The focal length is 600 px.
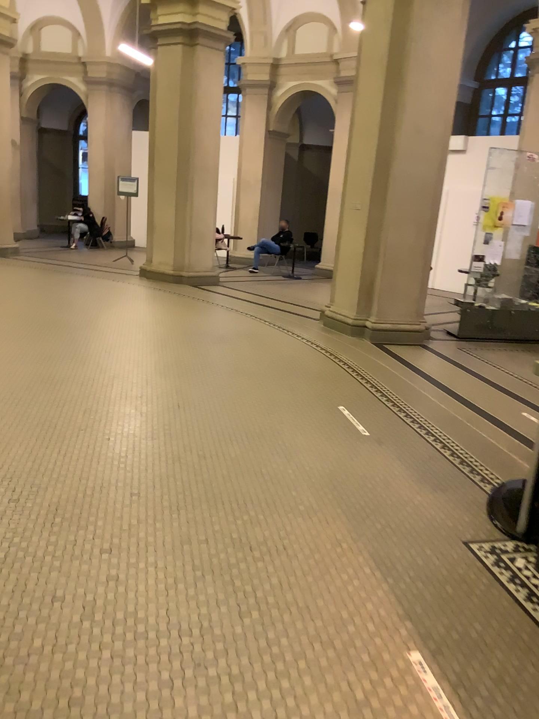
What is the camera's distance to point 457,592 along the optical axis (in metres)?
2.55

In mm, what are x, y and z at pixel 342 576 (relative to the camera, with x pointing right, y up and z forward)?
(321, -972, 2594)

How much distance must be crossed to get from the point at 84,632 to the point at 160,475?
126cm

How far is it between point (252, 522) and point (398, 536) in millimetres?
721

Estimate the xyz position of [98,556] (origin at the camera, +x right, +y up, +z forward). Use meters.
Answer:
(-0.73, -0.88, 2.58)

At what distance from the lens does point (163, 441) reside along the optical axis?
381cm

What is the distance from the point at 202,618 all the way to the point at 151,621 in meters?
0.19

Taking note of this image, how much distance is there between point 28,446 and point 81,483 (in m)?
0.60

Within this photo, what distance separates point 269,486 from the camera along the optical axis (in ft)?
11.0

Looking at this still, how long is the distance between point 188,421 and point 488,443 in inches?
84.1

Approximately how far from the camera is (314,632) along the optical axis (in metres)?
2.24

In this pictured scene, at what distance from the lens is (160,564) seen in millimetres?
2562

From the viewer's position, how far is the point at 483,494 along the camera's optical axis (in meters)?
3.53

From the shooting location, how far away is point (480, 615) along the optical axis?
2.42 metres

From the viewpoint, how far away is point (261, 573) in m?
2.57

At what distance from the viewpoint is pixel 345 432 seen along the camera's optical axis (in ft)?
13.9

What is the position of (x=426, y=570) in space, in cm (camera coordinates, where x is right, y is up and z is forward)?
(71, -98, 269)
